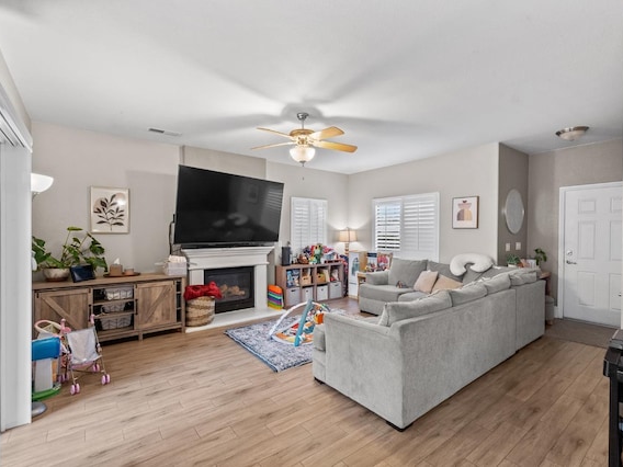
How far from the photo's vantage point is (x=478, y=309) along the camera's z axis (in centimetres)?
284

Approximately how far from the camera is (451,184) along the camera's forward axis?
17.0 feet

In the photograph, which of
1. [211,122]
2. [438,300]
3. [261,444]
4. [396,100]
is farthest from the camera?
[211,122]

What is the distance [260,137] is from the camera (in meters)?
4.50

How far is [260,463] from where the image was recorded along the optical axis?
6.46 ft

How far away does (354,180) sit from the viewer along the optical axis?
705 cm

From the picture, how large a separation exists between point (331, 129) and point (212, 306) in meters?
3.13

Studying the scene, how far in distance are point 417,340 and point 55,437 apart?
2.63 meters

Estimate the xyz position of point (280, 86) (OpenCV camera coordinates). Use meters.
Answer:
(-0.28, -1.32, 2.86)

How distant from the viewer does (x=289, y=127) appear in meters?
3.98

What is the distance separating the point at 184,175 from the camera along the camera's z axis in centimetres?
438

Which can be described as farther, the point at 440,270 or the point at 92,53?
the point at 440,270

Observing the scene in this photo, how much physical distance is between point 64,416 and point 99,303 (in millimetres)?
1591

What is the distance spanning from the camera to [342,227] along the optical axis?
7.12 metres

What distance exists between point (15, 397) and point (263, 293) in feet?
11.5

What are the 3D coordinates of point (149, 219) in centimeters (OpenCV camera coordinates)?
(-239, -20, 479)

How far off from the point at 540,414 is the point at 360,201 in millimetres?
5020

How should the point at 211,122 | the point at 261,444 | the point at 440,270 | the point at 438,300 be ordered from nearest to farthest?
the point at 261,444 → the point at 438,300 → the point at 211,122 → the point at 440,270

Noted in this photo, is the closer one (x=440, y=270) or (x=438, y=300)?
(x=438, y=300)

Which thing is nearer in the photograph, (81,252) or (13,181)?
(13,181)

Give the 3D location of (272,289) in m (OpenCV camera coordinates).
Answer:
(-0.70, 1.03, 5.83)

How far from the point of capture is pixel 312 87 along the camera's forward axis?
2862 millimetres

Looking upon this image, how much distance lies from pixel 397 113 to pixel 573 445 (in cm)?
318
